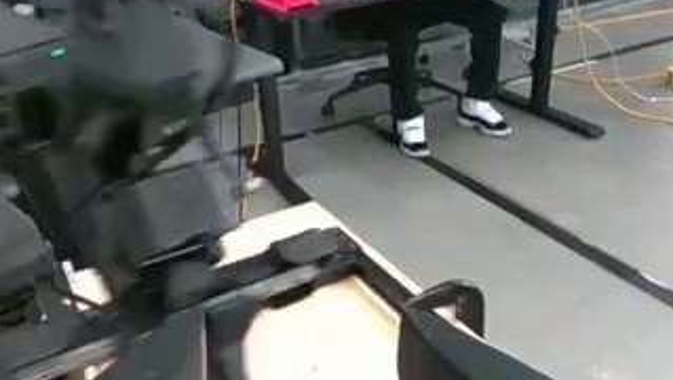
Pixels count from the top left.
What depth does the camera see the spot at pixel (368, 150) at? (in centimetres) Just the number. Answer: 319.0
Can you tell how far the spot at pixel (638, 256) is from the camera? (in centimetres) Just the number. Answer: 234.8
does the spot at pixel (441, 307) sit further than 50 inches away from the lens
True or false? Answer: false
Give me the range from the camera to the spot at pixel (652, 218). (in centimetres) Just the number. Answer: 256.2
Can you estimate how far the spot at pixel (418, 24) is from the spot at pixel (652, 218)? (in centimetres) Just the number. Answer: 117.4
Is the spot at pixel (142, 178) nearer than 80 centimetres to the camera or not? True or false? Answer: true
